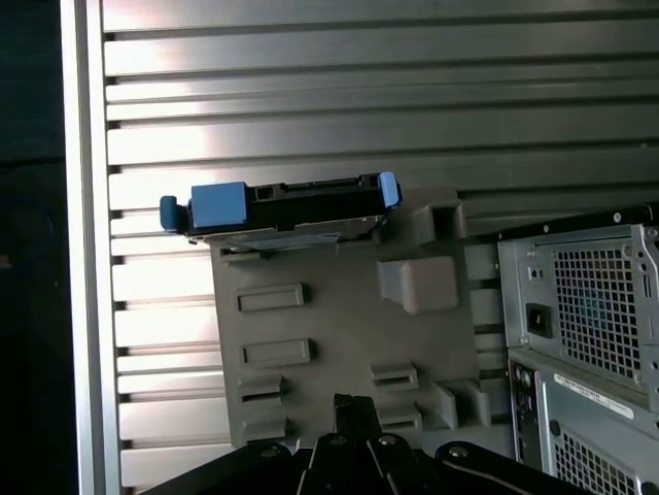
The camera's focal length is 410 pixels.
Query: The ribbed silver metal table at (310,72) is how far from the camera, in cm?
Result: ~36.0cm
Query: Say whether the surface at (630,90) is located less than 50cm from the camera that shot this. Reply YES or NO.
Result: YES
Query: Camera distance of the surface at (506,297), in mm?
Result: ~347mm
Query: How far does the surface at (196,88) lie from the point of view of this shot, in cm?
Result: ~35.8cm
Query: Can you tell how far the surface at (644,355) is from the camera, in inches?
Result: ~7.8in
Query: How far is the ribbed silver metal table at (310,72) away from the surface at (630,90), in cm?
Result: ~29.1cm
